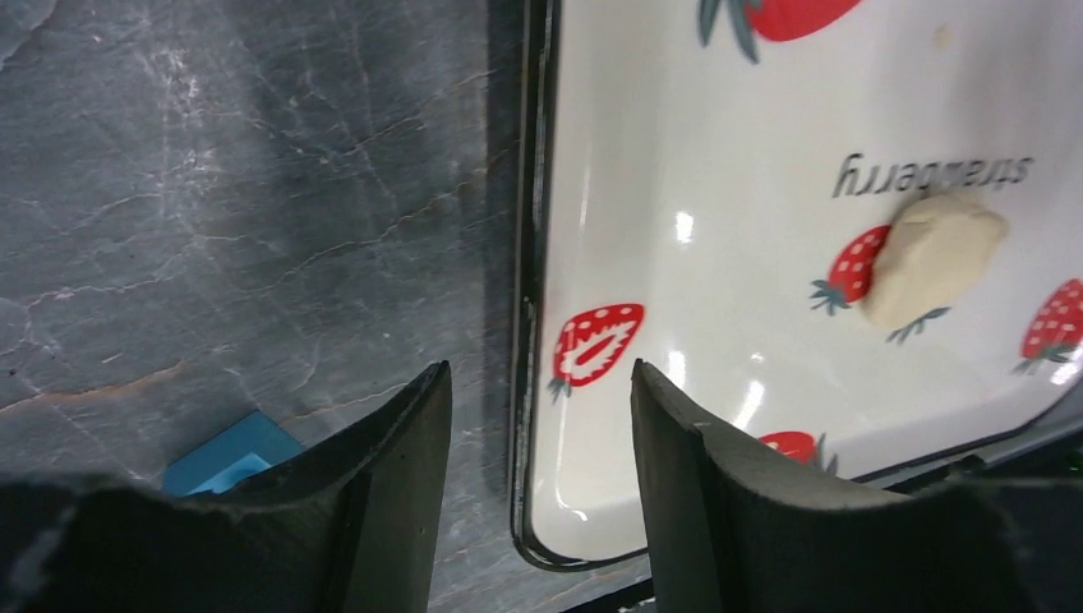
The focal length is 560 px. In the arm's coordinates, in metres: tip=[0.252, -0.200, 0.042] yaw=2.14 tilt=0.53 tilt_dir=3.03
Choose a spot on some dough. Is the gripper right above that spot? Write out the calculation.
Dough: at (945, 235)
Where the gripper would land: (507, 322)
Error right in the image ≈ 0.174 m
Error up in the image ≈ 0.012 m
Image right, in the arm's axes = (cos(yaw), sin(yaw)) = (cos(2.14), sin(2.14)) = (-0.539, 0.842)
Image up, in the arm's axes = (-sin(yaw), cos(yaw)) = (-0.842, -0.539)
Move = error right · image right + error up · image up = 0.174 · (-0.539, 0.842) + 0.012 · (-0.842, -0.539) = (-0.104, 0.140) m
Target = tip + move = (0.252, -0.200) + (-0.104, 0.140) = (0.148, -0.060) m
Length of the move = √((-0.104)² + 0.140²) = 0.174 m
Lined up (within 0.02 m)? 0.174 ≥ 0.02, so no
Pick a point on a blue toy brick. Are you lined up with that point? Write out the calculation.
Blue toy brick: at (253, 446)
Where the gripper would land: (507, 322)
Error right in the image ≈ -0.078 m
Error up in the image ≈ -0.018 m
Image right, in the arm's axes = (cos(yaw), sin(yaw)) = (cos(2.14), sin(2.14)) = (-0.539, 0.842)
Image up, in the arm's axes = (-sin(yaw), cos(yaw)) = (-0.842, -0.539)
Move = error right · image right + error up · image up = -0.078 · (-0.539, 0.842) + (-0.018) · (-0.842, -0.539) = (0.057, -0.056) m
Target = tip + move = (0.252, -0.200) + (0.057, -0.056) = (0.309, -0.256) m
Length of the move = √(0.057² + (-0.056)²) = 0.080 m
Lined up (within 0.02 m)? 0.080 ≥ 0.02, so no
